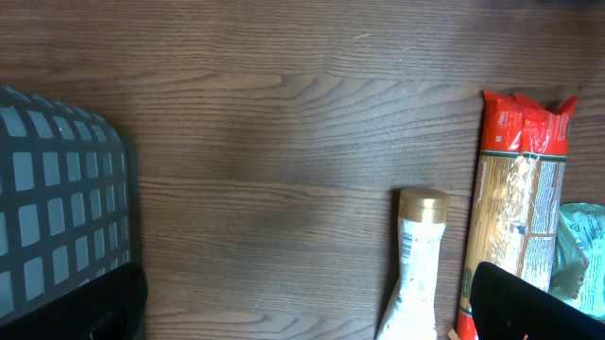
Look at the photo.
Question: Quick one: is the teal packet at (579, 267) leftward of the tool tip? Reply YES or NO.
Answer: NO

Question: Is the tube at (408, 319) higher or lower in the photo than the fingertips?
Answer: Lower

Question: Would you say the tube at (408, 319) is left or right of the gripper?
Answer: Right

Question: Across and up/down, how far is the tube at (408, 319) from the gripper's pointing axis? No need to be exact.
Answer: Right: 11cm, down: 21cm

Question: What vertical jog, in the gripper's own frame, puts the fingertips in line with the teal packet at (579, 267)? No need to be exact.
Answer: Down: 16cm

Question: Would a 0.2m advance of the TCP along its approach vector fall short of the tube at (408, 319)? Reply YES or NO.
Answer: NO

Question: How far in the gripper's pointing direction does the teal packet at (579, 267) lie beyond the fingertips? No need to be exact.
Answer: Roughly 18cm

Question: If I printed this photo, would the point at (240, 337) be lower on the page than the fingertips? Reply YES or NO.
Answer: YES

